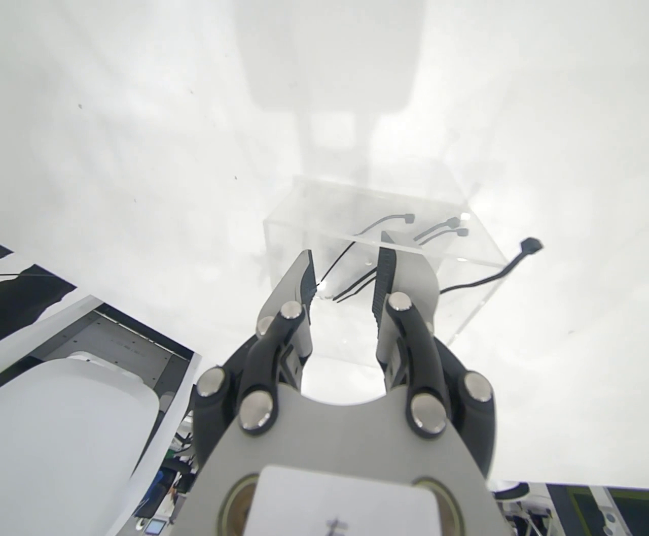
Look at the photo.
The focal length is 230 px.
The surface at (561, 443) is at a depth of 239 mm.
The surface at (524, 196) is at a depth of 102 mm.
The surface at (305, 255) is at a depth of 117 mm.
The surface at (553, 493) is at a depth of 1947 mm.
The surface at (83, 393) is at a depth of 247 mm.
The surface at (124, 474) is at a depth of 252 mm.
